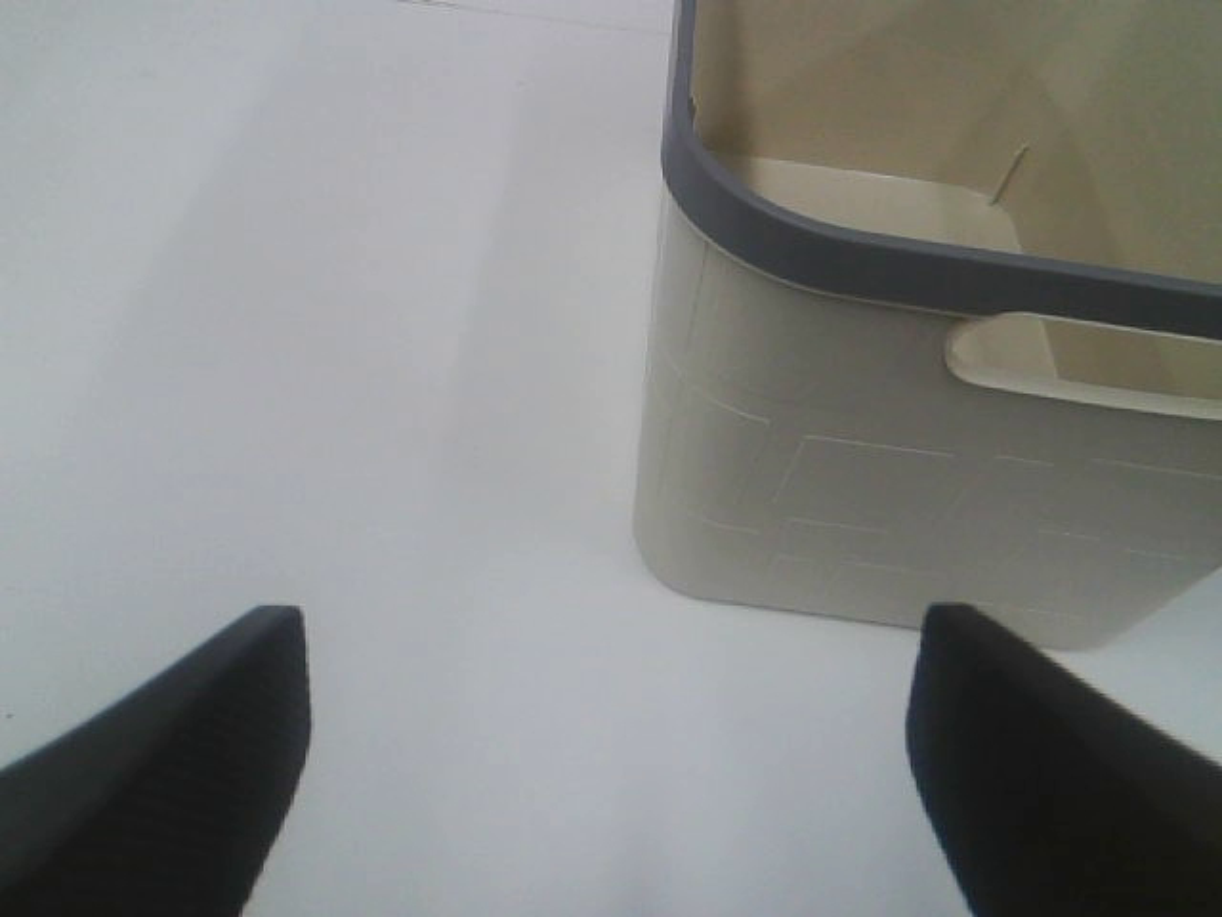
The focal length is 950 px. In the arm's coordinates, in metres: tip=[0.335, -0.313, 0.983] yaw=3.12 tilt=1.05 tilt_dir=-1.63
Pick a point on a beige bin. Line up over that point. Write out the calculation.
Beige bin: at (917, 480)
Going straight down, the gripper lands: below the image
Offset right in the image ≈ 0.109 m
Offset up in the image ≈ 0.126 m
Image right, in the arm's axes = (cos(yaw), sin(yaw)) = (cos(3.12), sin(3.12)) = (-1.000, 0.022)
Image up, in the arm's axes = (-sin(yaw), cos(yaw)) = (-0.022, -1.000)
Move = offset right · image right + offset up · image up = 0.109 · (-1.000, 0.022) + 0.126 · (-0.022, -1.000) = (-0.112, -0.124) m
Goal = tip + move = (0.335, -0.313) + (-0.112, -0.124) = (0.223, -0.437) m
Distance to move = √((-0.112)² + (-0.124)²) = 0.167 m
Lined up to begin with (within 0.02 m)? 0.167 ≥ 0.02, so no
